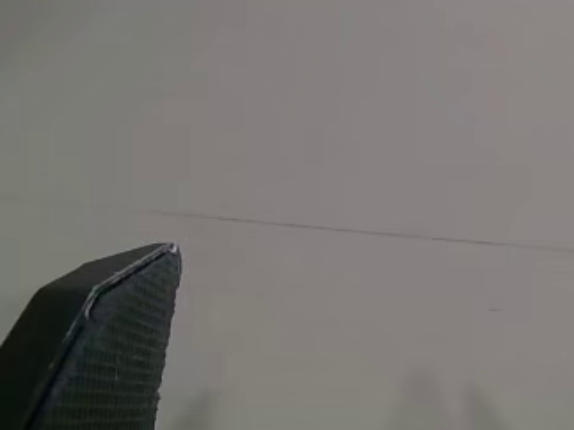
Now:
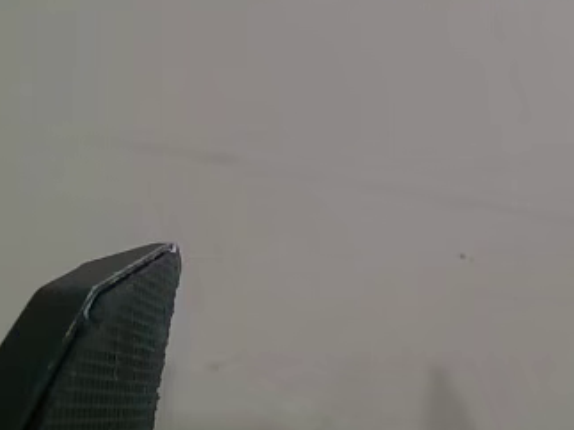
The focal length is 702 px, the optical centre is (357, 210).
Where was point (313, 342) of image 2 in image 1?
[566, 423]
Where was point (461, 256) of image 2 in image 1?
out of view
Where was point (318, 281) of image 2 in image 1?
[553, 357]
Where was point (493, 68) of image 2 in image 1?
out of view
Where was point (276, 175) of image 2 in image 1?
[477, 246]
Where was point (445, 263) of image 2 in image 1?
out of view
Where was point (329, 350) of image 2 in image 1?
out of view
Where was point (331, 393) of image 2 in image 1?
out of view
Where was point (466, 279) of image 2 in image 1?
out of view
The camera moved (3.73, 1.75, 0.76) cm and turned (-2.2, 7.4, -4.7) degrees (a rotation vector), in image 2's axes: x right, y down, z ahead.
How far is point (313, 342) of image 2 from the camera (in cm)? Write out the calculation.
In image 1: (566, 423)
Lens distortion: small
Corrected for the turn = (566, 423) rotated by (2.2, -7.4, 4.7) degrees = (453, 401)
Shift in x = 453 - 313 = 140 px
Pixels from centre = 453 - 357 = 96 px
Depth = (focal length · move right - pixels from centre · move ahead) / shift = (702 · 3.73 - 96 · 0.76) / 140 = (2618.46 - 72.96) / 140 = 2545.5 / 140 = 18.2 cm
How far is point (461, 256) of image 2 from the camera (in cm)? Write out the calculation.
In image 1: out of view, so can't triangulate
Depth ≈ 21.6 cm
